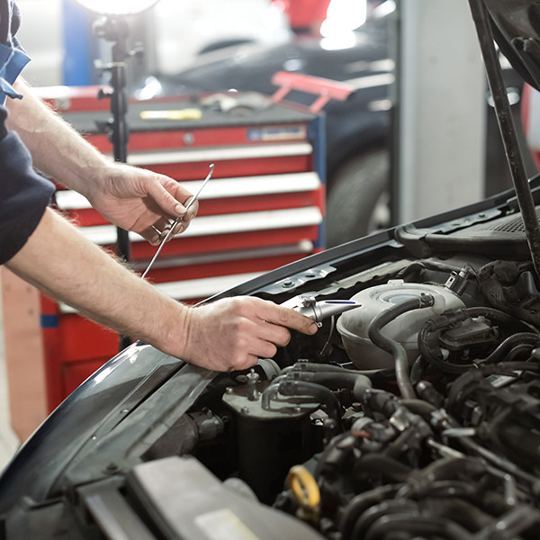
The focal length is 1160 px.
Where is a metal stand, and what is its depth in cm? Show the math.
Position in the image: (118, 110)
Endpoints: (112, 15), (126, 345)
Apparent span = √((126 − 112)² + (345 − 15)²) = 330 px
True span ≈ 55.0 cm
Distance from the camera = focal length × true span / apparent span = 1160 × 55.0 / 330 = 193.3 cm
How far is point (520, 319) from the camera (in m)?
1.44
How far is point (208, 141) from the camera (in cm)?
240.7
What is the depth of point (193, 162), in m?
2.38
